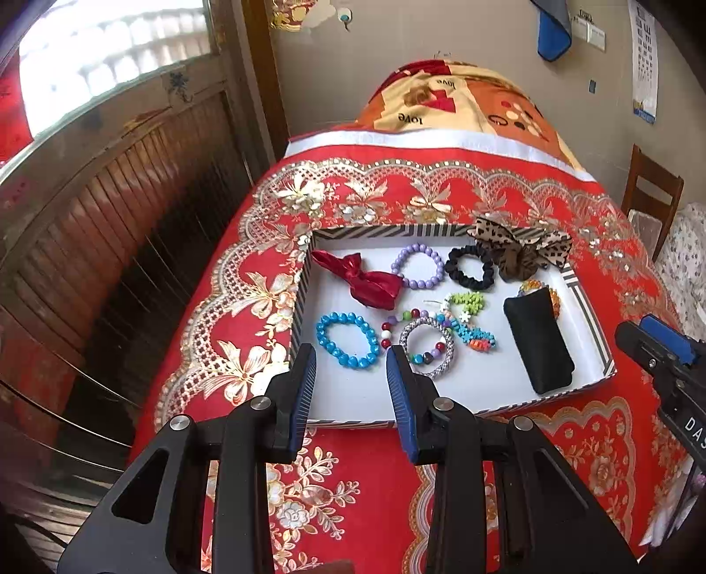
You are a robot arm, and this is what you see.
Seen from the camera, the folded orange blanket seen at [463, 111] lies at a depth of 0.459 meters.
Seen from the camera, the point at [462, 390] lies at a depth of 0.225 meters.
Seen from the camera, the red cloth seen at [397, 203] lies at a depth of 0.413 meters.
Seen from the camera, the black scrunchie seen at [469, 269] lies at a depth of 0.315 meters.
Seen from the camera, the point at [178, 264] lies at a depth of 0.441 meters.
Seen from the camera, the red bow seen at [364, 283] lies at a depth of 0.268 meters.
